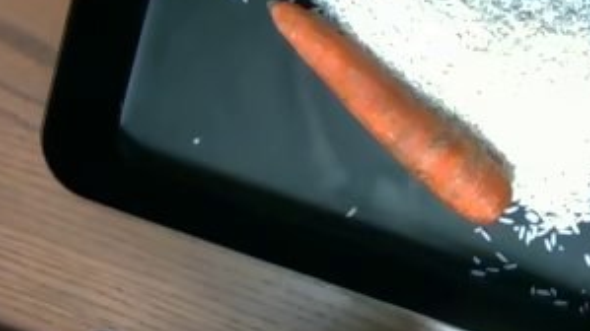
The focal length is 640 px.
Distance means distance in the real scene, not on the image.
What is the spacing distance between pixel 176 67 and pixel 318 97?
0.069m

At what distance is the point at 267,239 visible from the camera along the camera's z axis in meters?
0.303

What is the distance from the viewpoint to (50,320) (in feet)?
1.183

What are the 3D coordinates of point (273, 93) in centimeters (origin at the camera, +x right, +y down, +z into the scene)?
(-0.9, -3.3, 30.3)

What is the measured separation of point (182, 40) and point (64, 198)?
0.332 feet

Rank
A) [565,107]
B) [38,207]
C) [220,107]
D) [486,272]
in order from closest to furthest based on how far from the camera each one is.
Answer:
[565,107] → [486,272] → [220,107] → [38,207]

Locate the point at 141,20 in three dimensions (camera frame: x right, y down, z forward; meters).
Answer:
(-0.069, -0.067, 0.314)

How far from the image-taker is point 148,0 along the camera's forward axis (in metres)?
0.312

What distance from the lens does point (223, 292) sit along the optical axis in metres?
0.329

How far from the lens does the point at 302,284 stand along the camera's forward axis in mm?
316

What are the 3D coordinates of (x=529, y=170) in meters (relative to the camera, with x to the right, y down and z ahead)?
(0.104, 0.003, 0.272)

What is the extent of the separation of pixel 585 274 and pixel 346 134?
0.127 metres

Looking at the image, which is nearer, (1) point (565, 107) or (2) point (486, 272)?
(1) point (565, 107)

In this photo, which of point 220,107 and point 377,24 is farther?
point 220,107

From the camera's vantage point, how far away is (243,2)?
29.9cm

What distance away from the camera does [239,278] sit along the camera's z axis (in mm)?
326

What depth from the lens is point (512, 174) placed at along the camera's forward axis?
274 mm

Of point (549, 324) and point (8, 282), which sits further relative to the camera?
point (8, 282)

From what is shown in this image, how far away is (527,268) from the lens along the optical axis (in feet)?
0.923

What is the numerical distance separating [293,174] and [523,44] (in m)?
0.122

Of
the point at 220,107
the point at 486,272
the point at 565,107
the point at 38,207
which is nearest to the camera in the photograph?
the point at 565,107

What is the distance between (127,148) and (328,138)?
0.321ft

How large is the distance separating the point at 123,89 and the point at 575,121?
209mm
